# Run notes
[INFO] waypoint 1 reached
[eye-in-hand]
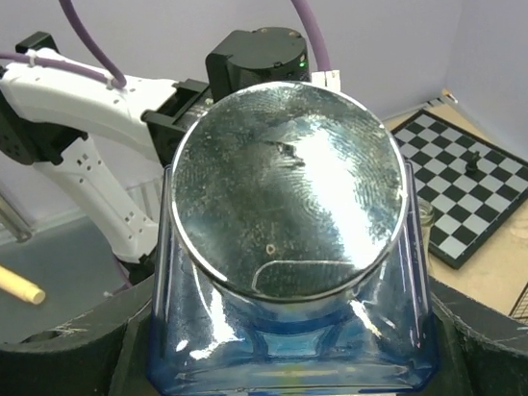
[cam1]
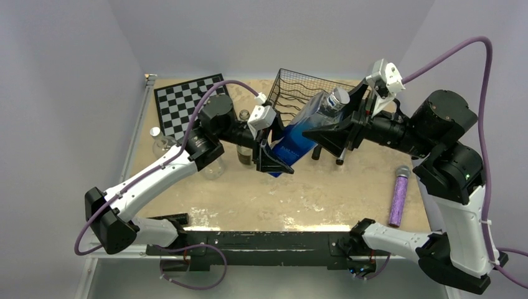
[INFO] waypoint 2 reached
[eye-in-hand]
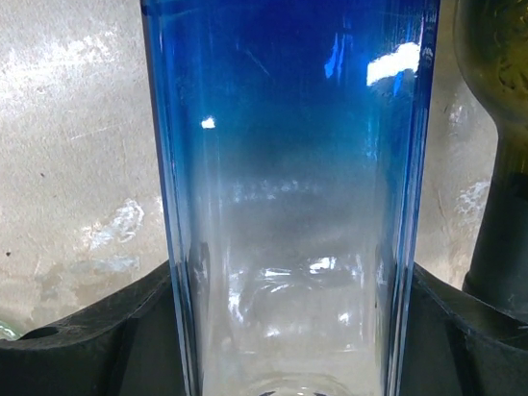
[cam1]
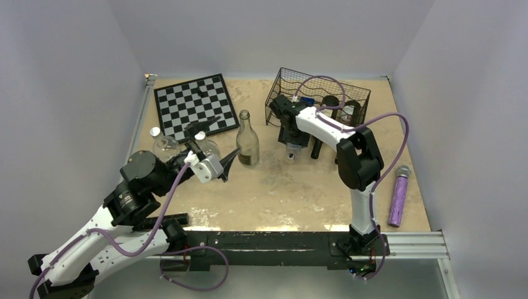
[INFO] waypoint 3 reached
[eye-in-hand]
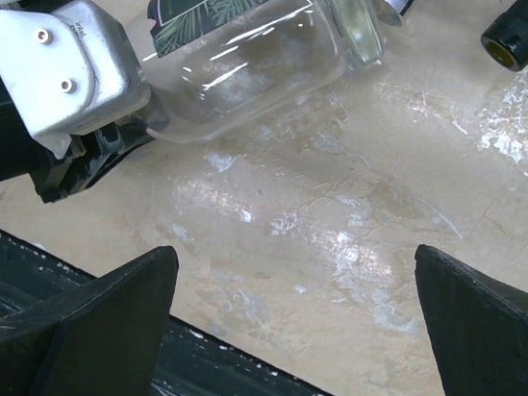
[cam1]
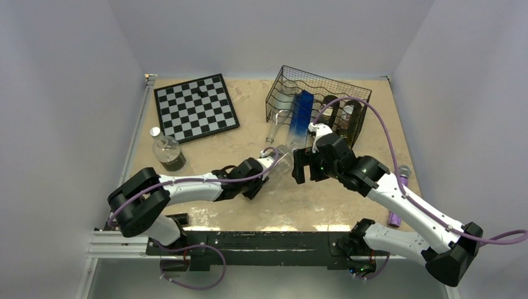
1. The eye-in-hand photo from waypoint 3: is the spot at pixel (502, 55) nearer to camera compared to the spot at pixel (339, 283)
yes
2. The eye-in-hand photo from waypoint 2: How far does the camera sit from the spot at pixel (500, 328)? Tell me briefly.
7.8 centimetres, roughly.
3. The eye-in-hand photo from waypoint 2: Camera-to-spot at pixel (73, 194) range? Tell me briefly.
18.5 centimetres, roughly.
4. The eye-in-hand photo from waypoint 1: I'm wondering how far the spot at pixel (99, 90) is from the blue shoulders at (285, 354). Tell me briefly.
I'd say 37.0 centimetres.
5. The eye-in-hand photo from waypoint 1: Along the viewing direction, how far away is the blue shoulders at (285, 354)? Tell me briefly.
Roughly 8.2 centimetres from the viewpoint.
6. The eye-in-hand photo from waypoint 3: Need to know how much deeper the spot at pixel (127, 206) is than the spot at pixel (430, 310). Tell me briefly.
Looks like 23.3 centimetres.
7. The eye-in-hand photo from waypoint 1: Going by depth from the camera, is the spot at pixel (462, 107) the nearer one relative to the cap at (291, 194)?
no
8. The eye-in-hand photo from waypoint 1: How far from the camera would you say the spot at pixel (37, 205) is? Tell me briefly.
Looks like 90.1 centimetres.
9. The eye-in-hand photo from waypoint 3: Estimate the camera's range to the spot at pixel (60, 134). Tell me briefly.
The depth is 19.0 centimetres.
